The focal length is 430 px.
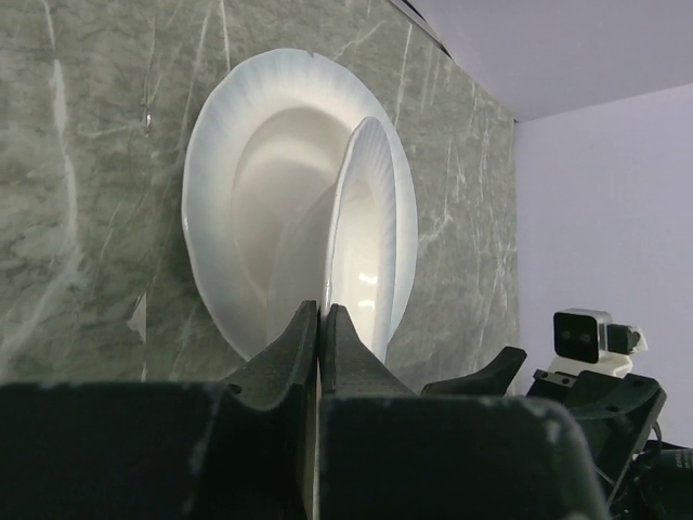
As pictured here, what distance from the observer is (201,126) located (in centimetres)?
21.3

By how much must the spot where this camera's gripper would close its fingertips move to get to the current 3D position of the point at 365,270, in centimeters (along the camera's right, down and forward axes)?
(1.9, -1.3, 12.6)

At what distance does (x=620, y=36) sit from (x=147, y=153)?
0.537 metres

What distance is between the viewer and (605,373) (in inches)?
13.25

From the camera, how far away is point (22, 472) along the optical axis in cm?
3.0

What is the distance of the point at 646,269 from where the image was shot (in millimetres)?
609

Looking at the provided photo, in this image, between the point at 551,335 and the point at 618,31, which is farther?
the point at 551,335

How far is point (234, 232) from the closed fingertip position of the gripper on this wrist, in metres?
0.119

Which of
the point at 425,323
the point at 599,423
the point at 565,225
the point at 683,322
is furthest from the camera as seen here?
the point at 565,225

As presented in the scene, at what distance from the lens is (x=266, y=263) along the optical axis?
0.271 metres

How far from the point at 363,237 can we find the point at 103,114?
0.506 feet

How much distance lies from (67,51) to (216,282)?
0.128 meters

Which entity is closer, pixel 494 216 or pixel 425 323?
pixel 425 323

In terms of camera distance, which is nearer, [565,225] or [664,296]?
[664,296]

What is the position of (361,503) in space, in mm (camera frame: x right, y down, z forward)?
(1, 16, 29)

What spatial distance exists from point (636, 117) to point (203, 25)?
63.7 cm

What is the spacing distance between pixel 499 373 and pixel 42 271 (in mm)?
328

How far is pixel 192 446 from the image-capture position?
3.3 centimetres

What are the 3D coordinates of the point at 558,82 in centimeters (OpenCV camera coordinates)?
(30.0, -25.3, 59.1)

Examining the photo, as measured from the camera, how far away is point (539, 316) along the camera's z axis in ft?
2.298

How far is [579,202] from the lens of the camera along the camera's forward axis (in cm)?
66.4

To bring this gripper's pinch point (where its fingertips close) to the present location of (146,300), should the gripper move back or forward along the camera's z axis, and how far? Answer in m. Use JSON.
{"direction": "forward", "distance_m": 0.070}

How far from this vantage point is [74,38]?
0.196 metres

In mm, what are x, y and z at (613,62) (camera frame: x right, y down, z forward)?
(344, -257, 537)

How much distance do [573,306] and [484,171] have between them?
27.3 cm

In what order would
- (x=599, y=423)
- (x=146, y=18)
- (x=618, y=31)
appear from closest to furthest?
(x=146, y=18)
(x=599, y=423)
(x=618, y=31)

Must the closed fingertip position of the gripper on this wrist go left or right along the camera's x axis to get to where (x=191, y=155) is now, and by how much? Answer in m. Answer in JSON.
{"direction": "left", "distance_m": 0.069}
